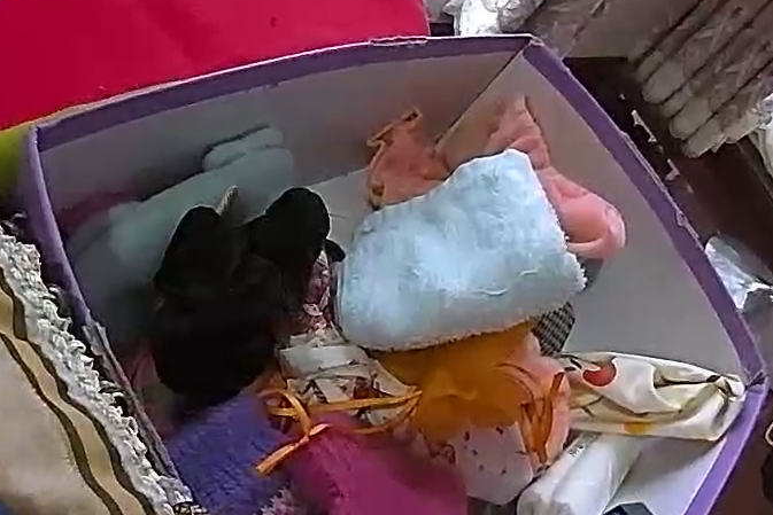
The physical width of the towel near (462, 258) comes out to 0.10 meters.
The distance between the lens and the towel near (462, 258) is 0.28 meters.
